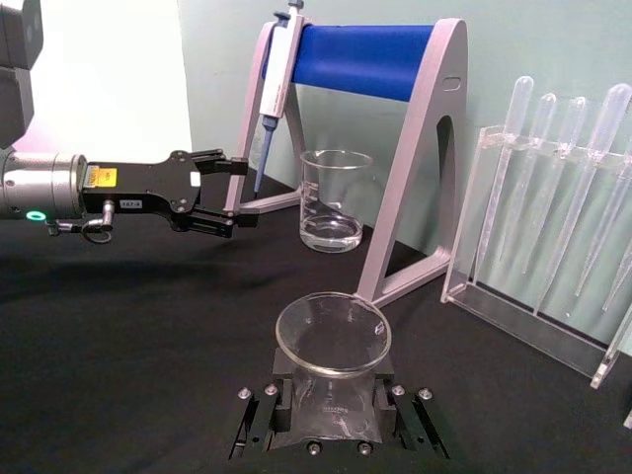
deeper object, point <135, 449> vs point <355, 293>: Point <355, 293>
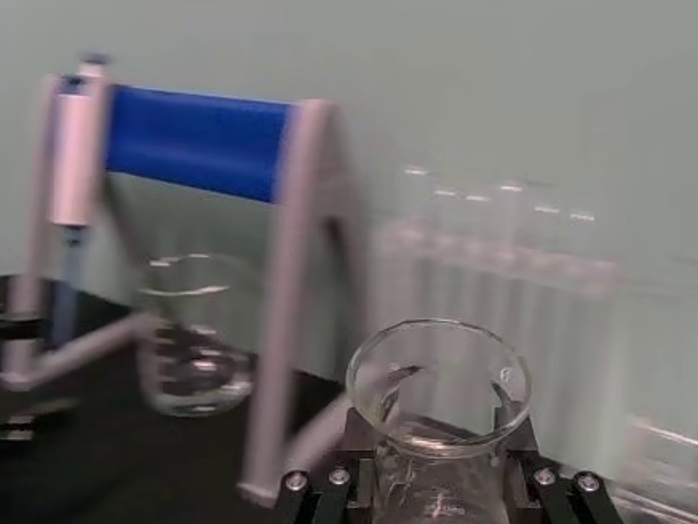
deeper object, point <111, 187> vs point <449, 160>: Point <111, 187>
